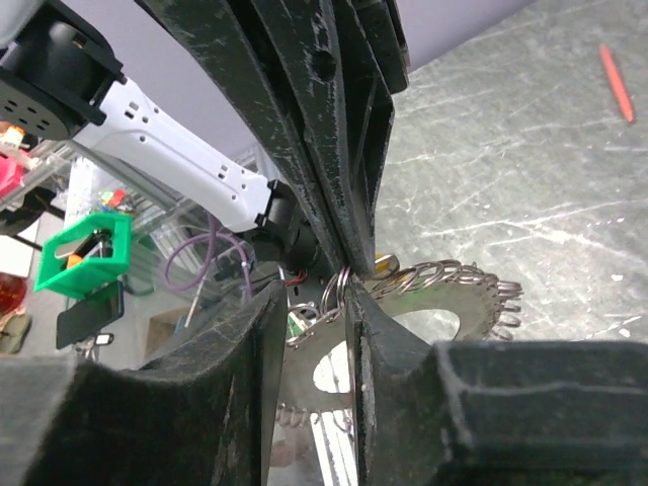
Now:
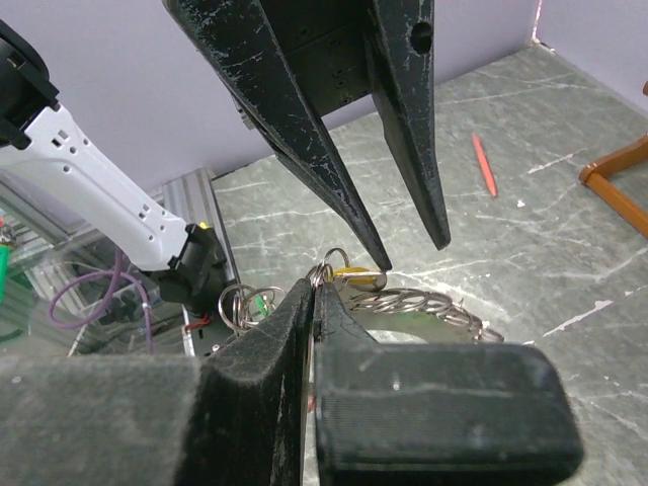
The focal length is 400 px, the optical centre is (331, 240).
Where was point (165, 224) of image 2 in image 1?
[246, 182]
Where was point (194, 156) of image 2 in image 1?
hidden
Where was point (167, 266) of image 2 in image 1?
[255, 224]
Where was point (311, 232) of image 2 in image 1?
[403, 182]
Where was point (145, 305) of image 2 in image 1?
[244, 264]
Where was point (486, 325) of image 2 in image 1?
[617, 280]
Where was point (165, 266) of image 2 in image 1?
[253, 225]
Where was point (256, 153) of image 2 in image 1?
hidden
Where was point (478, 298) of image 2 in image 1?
[606, 247]
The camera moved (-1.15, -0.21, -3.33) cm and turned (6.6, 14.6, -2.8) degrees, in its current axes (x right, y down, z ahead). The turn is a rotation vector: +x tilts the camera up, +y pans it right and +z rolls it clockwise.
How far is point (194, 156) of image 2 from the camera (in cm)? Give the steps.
In image 1: hidden, so can't triangulate
Depth by eye ~ 75.9 cm
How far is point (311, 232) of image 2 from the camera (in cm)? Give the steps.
In image 1: (403, 182)
Lens distortion: small
With the camera's turn undone = (403, 182) rotated by (-6.6, -14.6, 2.8) degrees = (302, 230)
Shift in x = 302 - 311 = -9 px, too small to triangulate
Depth by eye ~ 64.2 cm
